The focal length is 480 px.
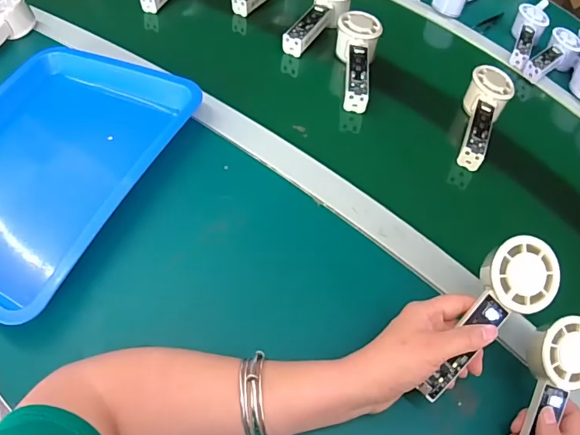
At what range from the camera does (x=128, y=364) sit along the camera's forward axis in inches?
12.21

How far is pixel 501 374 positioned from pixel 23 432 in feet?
1.29

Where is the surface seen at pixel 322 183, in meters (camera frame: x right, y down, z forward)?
(0.034, -0.035, 0.499)

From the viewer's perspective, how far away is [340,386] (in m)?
0.33

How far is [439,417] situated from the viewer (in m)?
0.37

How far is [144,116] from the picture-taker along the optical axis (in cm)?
53.0

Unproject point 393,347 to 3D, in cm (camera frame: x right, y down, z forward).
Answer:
(7.9, 9.4, 34.0)

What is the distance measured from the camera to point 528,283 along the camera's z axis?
33.3 cm

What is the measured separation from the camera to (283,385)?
324 mm

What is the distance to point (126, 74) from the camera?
1.782ft

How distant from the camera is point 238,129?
21.04 inches

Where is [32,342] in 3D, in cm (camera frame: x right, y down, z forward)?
(-23.4, 10.9, 37.8)

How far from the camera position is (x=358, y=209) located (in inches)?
19.15
